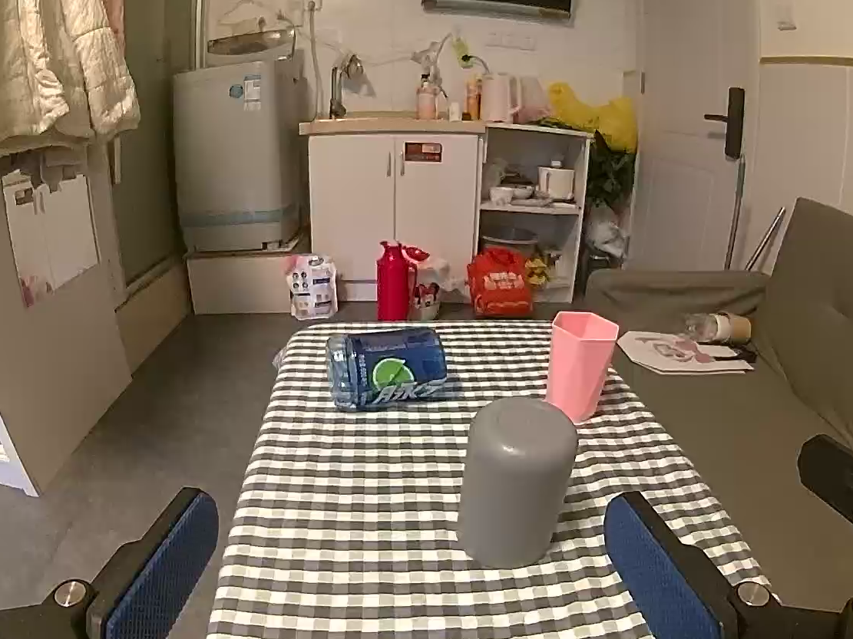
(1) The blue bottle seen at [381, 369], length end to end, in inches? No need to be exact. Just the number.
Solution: 4
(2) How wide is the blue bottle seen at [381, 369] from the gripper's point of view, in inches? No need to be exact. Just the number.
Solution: 3
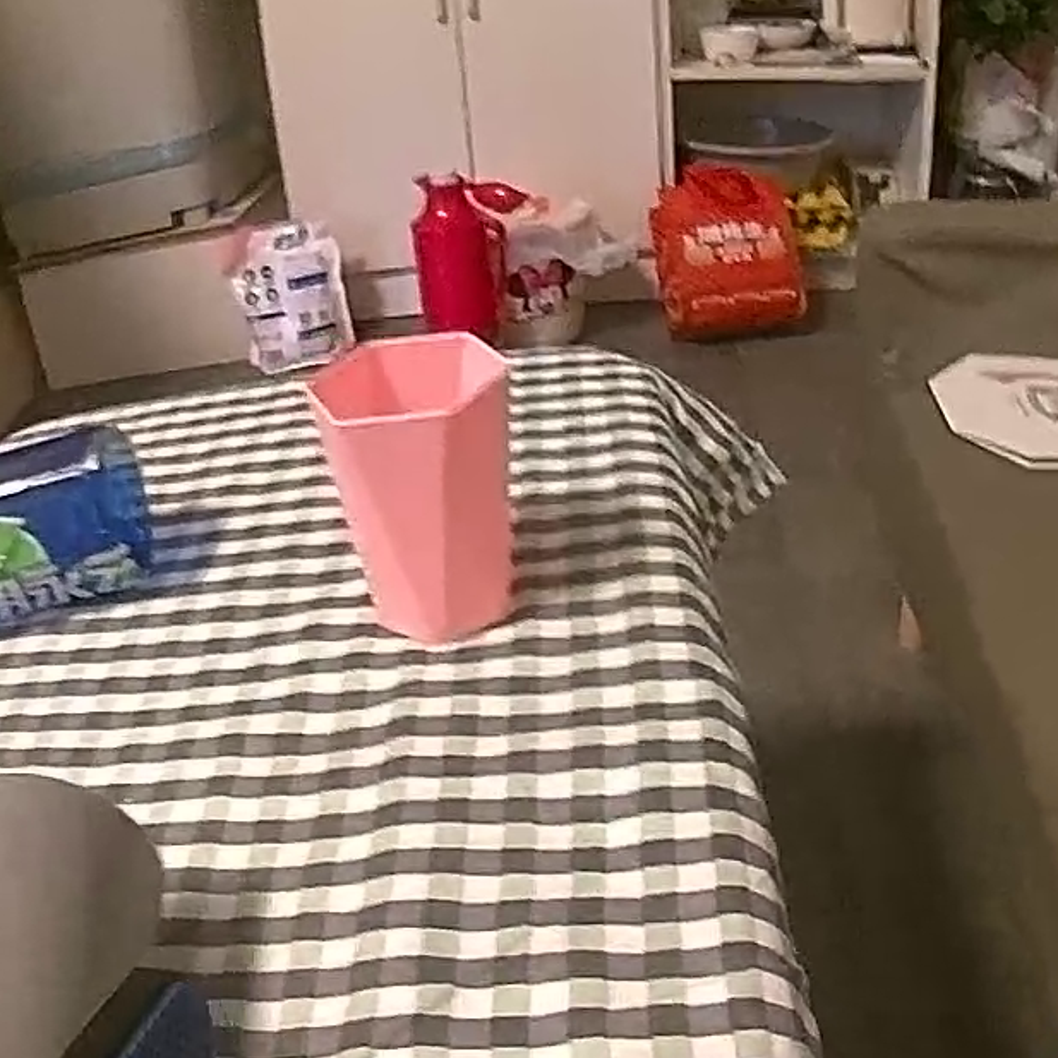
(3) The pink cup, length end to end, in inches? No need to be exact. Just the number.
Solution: 4
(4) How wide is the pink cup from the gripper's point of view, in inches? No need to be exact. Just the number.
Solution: 2
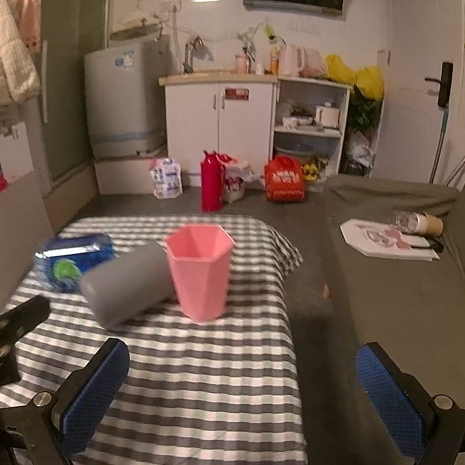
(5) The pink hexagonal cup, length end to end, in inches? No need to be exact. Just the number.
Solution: 4
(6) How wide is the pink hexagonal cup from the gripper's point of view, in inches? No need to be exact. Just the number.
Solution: 2
